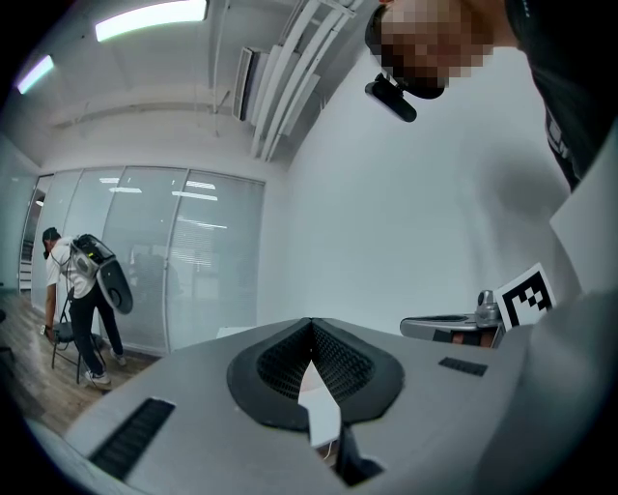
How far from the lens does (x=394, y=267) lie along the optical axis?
0.495 metres

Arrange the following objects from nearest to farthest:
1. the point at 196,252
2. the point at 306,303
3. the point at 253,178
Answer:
the point at 306,303 → the point at 196,252 → the point at 253,178

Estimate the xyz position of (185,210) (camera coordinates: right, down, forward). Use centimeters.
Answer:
(-151.1, -45.1, 143.9)

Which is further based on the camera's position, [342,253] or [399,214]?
[342,253]

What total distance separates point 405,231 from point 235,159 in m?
2.264

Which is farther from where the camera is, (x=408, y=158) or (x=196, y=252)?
(x=196, y=252)

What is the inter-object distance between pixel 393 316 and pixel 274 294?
1.549 m

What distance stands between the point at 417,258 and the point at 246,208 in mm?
1890

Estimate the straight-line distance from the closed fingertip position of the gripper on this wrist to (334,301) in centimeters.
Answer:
74.4

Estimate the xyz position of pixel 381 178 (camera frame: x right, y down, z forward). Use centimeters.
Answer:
(31.7, -30.3, 56.9)

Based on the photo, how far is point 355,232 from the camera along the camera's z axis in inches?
27.63

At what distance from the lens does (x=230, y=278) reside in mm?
1599

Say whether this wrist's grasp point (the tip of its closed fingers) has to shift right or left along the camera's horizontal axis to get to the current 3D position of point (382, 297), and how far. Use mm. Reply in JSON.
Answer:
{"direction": "right", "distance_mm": 279}

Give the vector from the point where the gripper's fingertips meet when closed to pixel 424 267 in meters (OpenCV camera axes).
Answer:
(0.357, 0.011, 0.283)

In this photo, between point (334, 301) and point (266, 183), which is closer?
point (334, 301)

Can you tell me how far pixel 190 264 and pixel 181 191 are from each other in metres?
0.931

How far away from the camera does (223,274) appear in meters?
1.573

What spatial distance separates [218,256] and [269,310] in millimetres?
913

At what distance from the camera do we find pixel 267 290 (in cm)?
174.5

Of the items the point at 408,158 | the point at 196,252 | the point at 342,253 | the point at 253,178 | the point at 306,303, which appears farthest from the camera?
the point at 253,178

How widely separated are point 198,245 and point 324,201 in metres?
1.526

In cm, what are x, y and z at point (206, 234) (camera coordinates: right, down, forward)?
(-123.9, -15.2, 153.1)

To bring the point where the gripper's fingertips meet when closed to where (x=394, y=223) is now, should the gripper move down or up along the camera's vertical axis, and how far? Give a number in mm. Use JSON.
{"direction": "up", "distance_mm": 143}

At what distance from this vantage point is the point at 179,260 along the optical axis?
135.1cm

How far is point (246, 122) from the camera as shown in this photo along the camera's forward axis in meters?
1.896

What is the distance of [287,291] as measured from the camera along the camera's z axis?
60.53 inches

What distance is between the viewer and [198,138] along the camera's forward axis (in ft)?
5.036
